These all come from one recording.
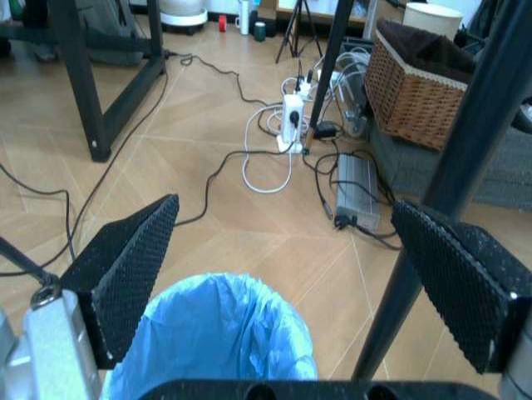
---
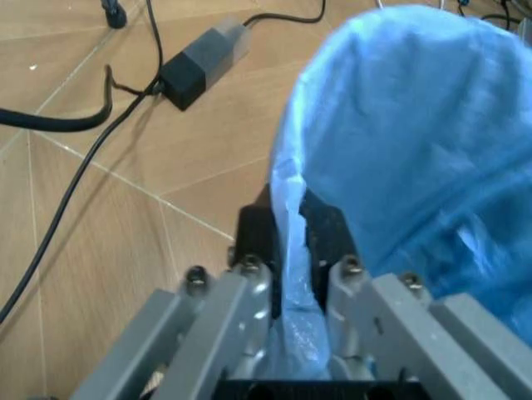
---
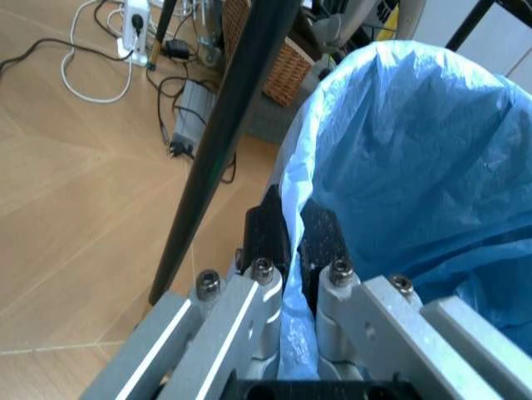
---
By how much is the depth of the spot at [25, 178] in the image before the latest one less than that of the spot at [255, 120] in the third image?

72.8 cm

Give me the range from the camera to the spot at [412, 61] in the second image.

14.7 cm

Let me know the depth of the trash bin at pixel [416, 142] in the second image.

17.8 cm

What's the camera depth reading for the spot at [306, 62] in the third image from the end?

186.4 cm

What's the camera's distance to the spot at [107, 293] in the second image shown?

30.7 cm

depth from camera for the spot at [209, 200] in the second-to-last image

37.5 cm

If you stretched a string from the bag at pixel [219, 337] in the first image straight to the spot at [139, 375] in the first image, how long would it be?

12.4 cm

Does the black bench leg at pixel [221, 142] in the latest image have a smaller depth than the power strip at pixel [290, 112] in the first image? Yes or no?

yes

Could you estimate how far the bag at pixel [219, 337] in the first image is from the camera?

44.2 cm

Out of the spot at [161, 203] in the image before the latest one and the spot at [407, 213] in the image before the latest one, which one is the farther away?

the spot at [161, 203] in the image before the latest one

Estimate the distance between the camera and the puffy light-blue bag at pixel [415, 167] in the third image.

18.4 cm

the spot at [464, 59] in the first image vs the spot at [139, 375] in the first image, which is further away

the spot at [464, 59] in the first image

